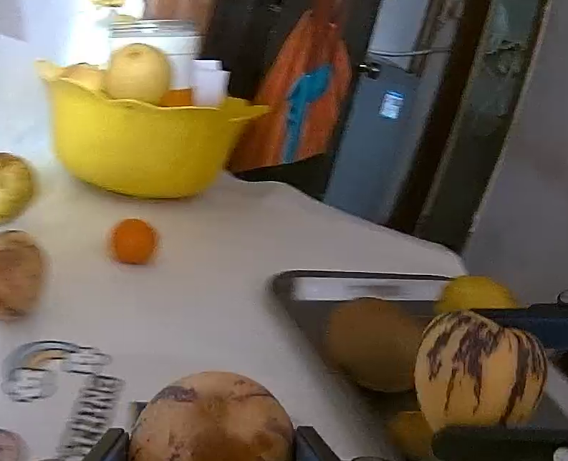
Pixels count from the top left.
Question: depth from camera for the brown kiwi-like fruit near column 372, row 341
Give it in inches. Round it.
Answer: 11 in.

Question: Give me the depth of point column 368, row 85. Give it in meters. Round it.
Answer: 1.89 m.

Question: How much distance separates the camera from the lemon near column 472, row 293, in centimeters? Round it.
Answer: 36 cm.

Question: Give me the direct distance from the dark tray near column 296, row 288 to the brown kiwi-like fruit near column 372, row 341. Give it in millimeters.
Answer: 106 mm.

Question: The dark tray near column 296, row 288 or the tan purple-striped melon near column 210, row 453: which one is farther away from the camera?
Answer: The dark tray.

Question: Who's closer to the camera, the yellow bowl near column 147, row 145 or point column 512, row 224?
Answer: The yellow bowl near column 147, row 145.

